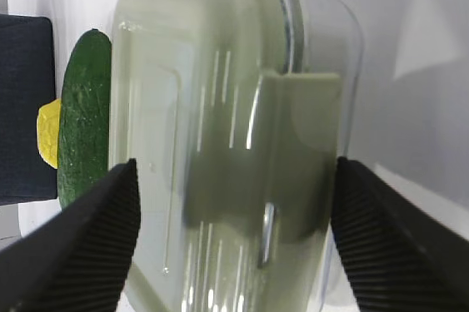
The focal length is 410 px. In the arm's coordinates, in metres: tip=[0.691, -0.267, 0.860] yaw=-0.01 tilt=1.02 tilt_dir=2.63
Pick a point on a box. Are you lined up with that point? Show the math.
Box: at (220, 83)
Spot straight below the gripper: (233, 187)
Error right in the picture: about 0.009 m, ignoring height (the point only appears left of the landing spot because of the viewpoint)
Error up in the picture: about 0.030 m
Picture right, in the arm's axes = (cos(yaw), sin(yaw)) = (cos(-0.01), sin(-0.01)) = (1.000, -0.010)
Picture up, in the arm's axes = (-sin(yaw), cos(yaw)) = (0.010, 1.000)
Move = error right * picture right + error up * picture up = 0.009 * (1.000, -0.010) + 0.030 * (0.010, 1.000) = (0.009, 0.030) m
Target = tip + move = (0.691, -0.267) + (0.009, 0.030) = (0.700, -0.237) m
Length of the move = sqrt(0.009^2 + 0.030^2) = 0.031 m
Lined up (within 0.02 m)? 0.031 >= 0.02, so no
